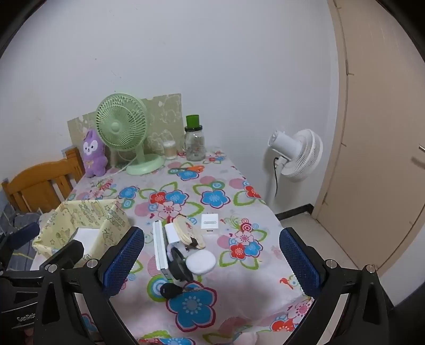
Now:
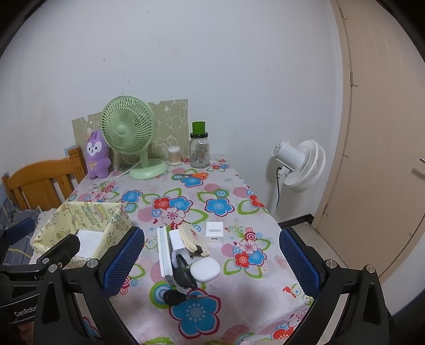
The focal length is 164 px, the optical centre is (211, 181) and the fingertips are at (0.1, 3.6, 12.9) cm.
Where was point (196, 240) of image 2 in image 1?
[191, 233]
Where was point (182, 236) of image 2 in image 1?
[177, 229]
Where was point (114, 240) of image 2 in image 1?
[111, 235]
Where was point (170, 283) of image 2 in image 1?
[166, 276]
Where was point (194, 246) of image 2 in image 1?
[188, 239]
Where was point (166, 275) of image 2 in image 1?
[162, 268]
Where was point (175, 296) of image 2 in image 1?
[171, 289]
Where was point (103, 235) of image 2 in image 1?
[100, 231]
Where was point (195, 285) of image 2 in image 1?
[191, 278]
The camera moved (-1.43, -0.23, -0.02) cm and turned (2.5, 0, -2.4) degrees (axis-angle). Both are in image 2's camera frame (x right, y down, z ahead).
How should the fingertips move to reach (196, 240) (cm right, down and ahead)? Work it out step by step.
In image 1: (191, 233)
Lens distortion: small
With the camera's turn undone = (191, 233) rotated by (-2.5, 0, 2.4) degrees = (188, 240)
Parallax in x = 188 - 196 = -8 px, too small to triangulate
Depth by eye ~ 30.2 cm
Right of the camera ~ -2.8 cm
Down from the camera ~ 11.4 cm
From the fingertips = (right, down, depth) - fingertips = (-2.8, 11.4, 30.2) - (0.1, 3.6, 12.9) = (-2.9, 7.8, 17.3) cm
Between the fingers? no
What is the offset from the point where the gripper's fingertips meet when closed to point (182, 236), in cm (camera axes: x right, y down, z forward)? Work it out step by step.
In image 1: (177, 229)
Lens distortion: small
With the camera's turn undone = (177, 229) rotated by (-2.5, 0, 2.4) degrees = (174, 235)
Parallax in x = 174 - 182 = -8 px, too small to triangulate
Depth by eye ~ 28.5 cm
Right of the camera ~ -5.2 cm
Down from the camera ~ 9.9 cm
From the fingertips = (right, down, depth) - fingertips = (-5.2, 9.9, 28.5) - (0.1, 3.6, 12.9) = (-5.3, 6.3, 15.6) cm
Between the fingers? no
